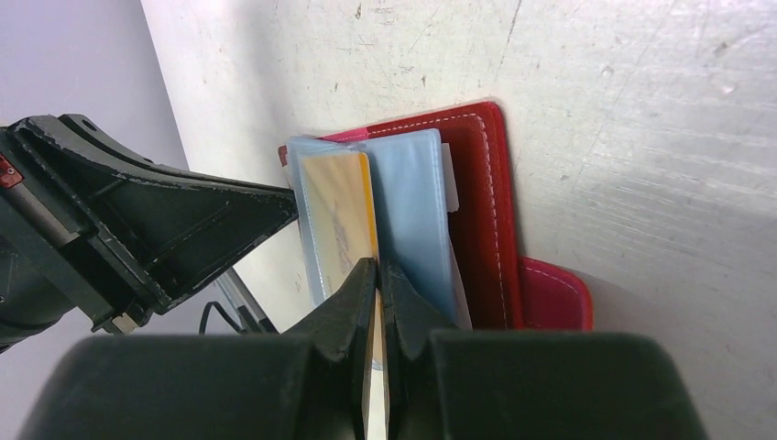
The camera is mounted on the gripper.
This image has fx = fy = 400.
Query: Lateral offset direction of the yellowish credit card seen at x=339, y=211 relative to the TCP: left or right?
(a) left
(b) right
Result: a
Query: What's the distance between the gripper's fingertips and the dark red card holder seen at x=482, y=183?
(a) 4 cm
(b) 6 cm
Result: b
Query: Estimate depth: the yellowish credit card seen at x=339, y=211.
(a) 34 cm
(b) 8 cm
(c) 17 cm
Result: c
